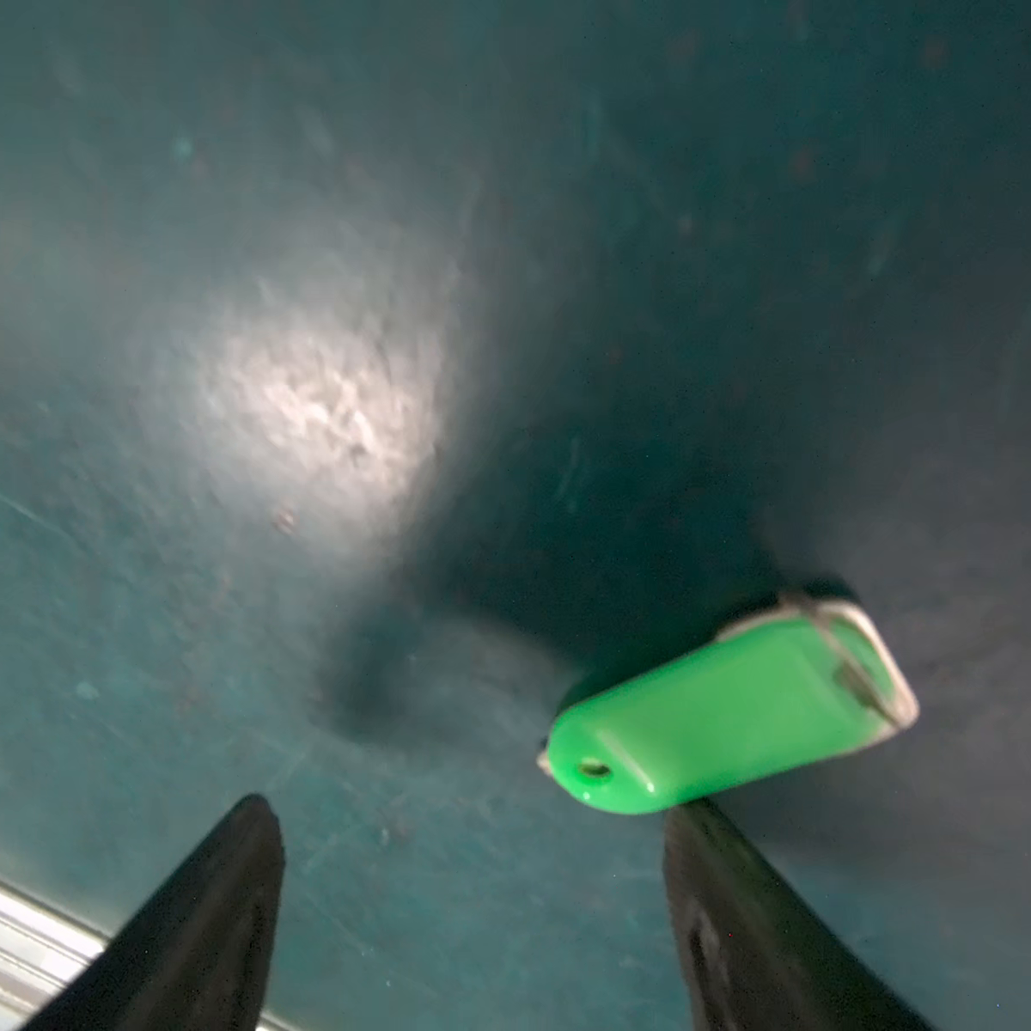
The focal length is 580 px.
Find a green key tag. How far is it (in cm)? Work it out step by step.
Location: (784, 696)
Edges: (544, 768), (889, 653)
Span in the image = √((889 − 544)² + (768 − 653)²) = 364 px
Physical span ≈ 5.1 cm
Distance = focal length × physical span / span in the image = 580 × 5.1 / 364 = 8.1 cm
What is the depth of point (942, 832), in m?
0.084
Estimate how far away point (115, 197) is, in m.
0.074
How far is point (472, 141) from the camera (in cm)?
6.1
